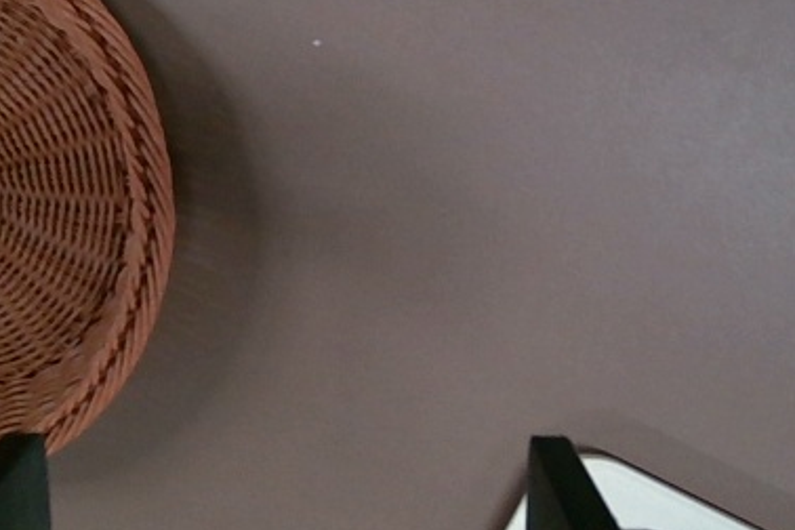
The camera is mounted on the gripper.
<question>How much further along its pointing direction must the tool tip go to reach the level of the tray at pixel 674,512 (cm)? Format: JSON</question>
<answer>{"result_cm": 21.1}</answer>
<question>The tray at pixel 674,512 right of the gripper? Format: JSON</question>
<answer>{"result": true}</answer>
